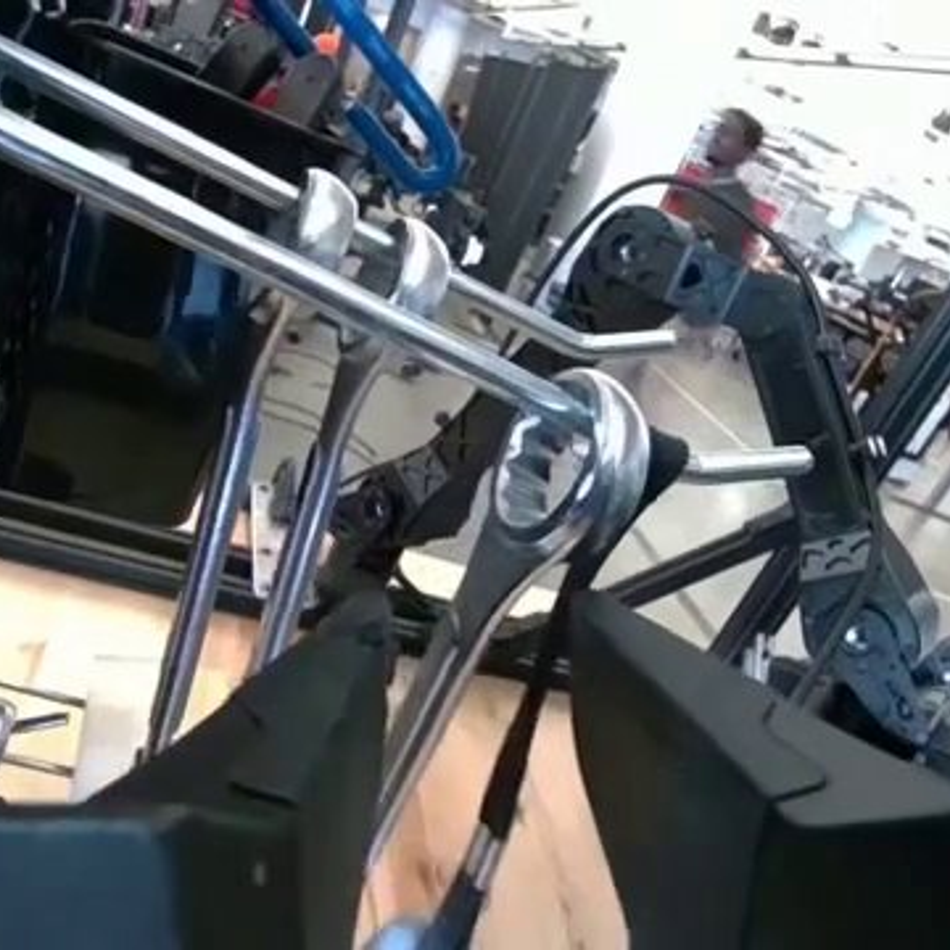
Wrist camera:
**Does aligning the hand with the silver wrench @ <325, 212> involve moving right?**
No.

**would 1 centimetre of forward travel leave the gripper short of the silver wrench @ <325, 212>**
Yes.

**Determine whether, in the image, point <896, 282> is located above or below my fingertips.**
Above.

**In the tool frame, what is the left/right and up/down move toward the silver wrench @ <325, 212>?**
Left by 2.1 cm, up by 5.0 cm.

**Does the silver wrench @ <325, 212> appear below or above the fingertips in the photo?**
Above.

